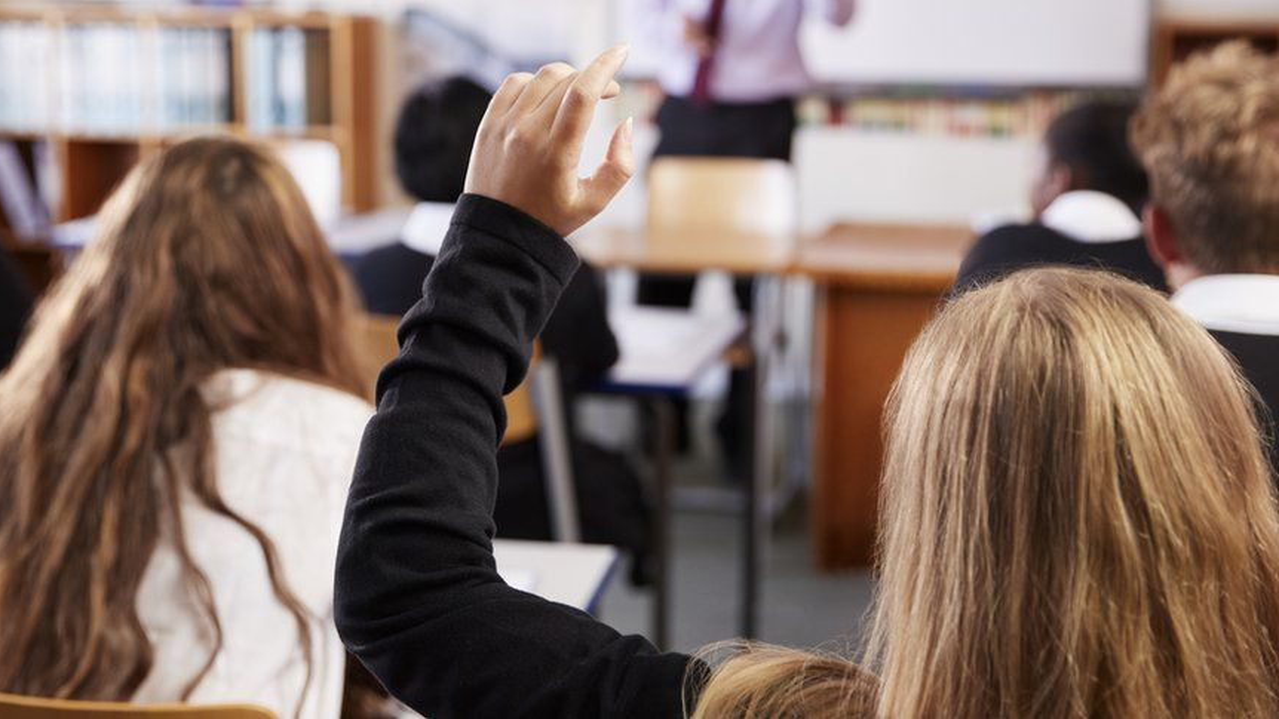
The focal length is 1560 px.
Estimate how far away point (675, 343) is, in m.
3.301
